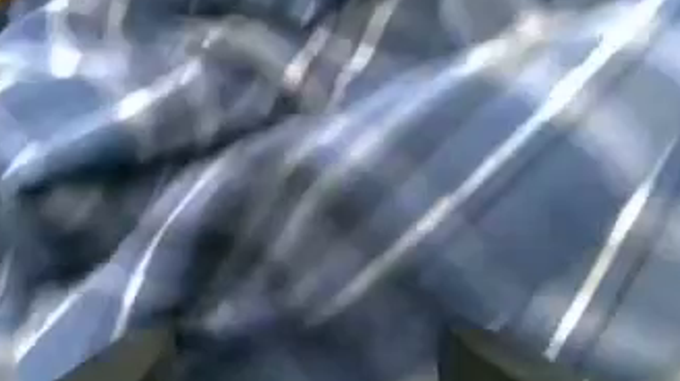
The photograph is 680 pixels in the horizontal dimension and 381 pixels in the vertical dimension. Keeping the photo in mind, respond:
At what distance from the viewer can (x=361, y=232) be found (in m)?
0.12

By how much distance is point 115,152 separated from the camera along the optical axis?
0.15 metres

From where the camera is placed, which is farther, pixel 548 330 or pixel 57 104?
pixel 57 104

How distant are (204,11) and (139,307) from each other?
12.1 cm

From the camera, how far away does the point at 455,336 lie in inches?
4.01

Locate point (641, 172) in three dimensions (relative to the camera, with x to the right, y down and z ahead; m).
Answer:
(0.051, -0.003, 0.123)

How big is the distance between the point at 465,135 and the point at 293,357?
2.01 inches

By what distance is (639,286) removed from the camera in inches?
4.78

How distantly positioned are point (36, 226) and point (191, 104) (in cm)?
4.7

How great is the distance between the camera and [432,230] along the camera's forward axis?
0.12m

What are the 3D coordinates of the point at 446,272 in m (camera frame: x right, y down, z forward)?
(0.018, 0.014, 0.120)

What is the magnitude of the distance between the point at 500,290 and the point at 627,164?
0.03m

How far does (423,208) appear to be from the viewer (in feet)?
0.39

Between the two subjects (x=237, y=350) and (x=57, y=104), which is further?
(x=57, y=104)

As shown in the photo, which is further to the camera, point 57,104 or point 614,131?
point 57,104

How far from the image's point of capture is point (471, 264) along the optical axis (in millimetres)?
120

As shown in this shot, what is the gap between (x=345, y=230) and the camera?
0.12m

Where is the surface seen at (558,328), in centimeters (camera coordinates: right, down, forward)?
(3.7, 2.4, 12.0)

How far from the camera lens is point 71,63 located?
16.9 centimetres

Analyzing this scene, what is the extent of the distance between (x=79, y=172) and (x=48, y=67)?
0.118 ft

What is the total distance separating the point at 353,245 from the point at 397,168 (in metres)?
0.02
